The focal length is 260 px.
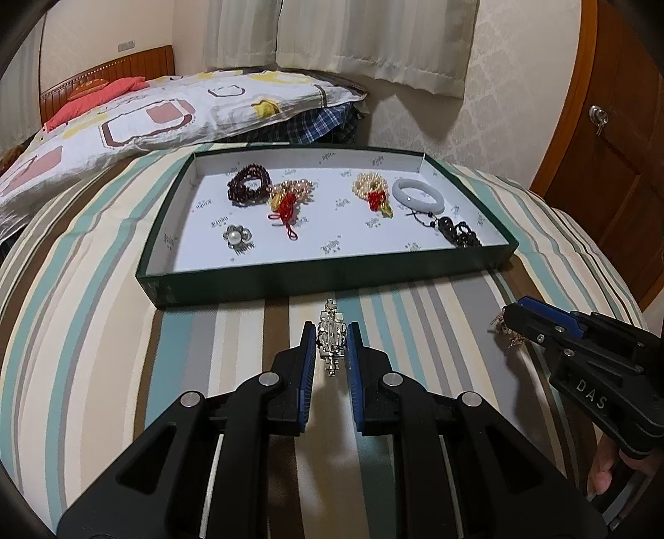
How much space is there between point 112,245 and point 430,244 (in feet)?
1.053

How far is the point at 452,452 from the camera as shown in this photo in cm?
5.5

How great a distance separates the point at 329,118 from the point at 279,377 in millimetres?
854

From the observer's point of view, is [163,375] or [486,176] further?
[486,176]

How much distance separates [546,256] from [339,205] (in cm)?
30.0

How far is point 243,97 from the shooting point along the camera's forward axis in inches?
23.76

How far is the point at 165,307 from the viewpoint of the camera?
0.153m

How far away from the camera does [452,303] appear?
0.191m

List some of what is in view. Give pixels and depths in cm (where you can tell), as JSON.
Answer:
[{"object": "silver brooch", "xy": [332, 344], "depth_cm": 12.4}, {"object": "green tray", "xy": [324, 284], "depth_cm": 17.5}, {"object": "striped bed", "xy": [104, 332]}]

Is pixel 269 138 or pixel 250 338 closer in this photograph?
pixel 250 338

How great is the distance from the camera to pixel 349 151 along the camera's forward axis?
0.317 meters

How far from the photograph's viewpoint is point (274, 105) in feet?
2.049

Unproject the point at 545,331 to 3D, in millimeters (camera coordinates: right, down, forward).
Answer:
(127, 38, 109)

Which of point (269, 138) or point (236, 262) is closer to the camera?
point (236, 262)

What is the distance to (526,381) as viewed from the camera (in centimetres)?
14.3

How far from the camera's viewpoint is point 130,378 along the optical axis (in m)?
0.113

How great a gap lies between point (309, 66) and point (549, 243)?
1.053 meters

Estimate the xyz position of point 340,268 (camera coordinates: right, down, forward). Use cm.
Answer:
(0.5, 0.1, 16.7)
